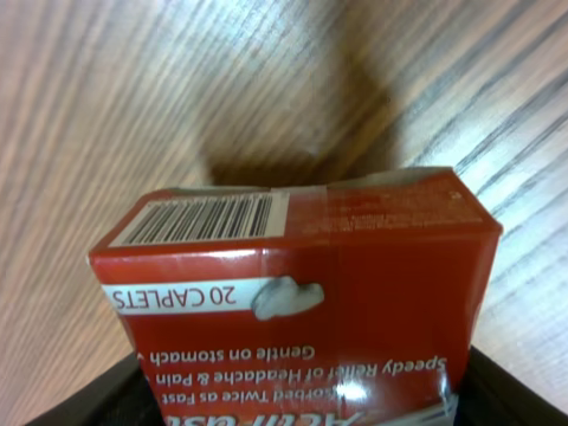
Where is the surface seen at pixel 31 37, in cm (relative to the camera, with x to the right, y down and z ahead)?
(-6.4, -4.5, 10.1)

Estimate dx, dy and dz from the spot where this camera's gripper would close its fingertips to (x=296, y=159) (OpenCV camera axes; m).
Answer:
(-0.001, -0.050, 0.017)

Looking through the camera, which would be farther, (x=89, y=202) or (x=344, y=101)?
(x=89, y=202)

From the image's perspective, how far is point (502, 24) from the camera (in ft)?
0.289

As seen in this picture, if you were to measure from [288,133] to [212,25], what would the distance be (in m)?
0.033

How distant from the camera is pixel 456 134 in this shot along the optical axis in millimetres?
103

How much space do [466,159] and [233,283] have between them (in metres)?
0.080

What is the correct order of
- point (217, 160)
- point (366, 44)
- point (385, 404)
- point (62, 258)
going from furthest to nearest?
1. point (62, 258)
2. point (217, 160)
3. point (366, 44)
4. point (385, 404)

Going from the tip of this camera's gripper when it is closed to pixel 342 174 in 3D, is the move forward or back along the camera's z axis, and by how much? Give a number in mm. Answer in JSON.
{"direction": "forward", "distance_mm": 18}

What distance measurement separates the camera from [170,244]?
2.42 inches

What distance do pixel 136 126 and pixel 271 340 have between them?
0.250ft

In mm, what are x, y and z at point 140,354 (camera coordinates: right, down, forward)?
(-25, 25, 69)

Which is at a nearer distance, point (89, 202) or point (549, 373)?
point (89, 202)

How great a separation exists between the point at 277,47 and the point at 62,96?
0.201 feet

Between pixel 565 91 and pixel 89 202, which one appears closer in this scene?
pixel 565 91

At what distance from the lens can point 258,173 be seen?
0.378 ft

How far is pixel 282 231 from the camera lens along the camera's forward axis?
0.061 metres

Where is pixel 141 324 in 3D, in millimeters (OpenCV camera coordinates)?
(-24, 19, 66)

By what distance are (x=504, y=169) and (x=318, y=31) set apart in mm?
65

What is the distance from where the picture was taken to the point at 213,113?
0.107 metres

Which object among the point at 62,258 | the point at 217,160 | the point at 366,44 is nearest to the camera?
the point at 366,44

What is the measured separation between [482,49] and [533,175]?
0.041 m

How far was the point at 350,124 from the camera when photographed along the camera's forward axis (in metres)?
0.105

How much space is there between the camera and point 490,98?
0.320 ft

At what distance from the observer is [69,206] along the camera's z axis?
0.128 meters

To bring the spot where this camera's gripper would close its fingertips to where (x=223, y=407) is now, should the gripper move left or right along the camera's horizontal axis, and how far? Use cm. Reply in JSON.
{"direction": "left", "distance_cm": 1.7}

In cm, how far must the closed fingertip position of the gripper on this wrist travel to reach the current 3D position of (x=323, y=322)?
3.6
